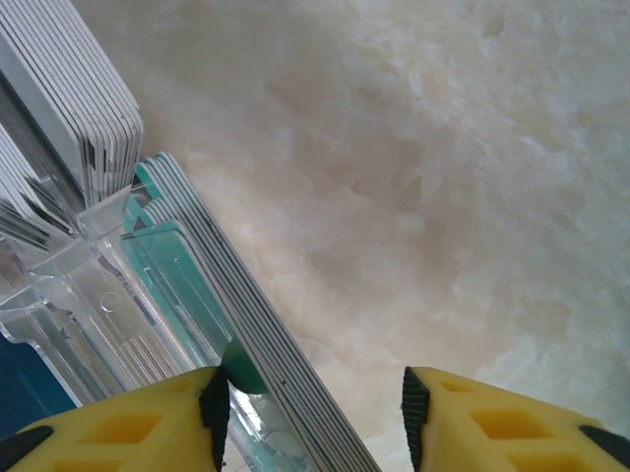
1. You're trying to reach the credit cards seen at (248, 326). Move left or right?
left
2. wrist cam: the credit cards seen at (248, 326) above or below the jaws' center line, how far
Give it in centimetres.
2 up
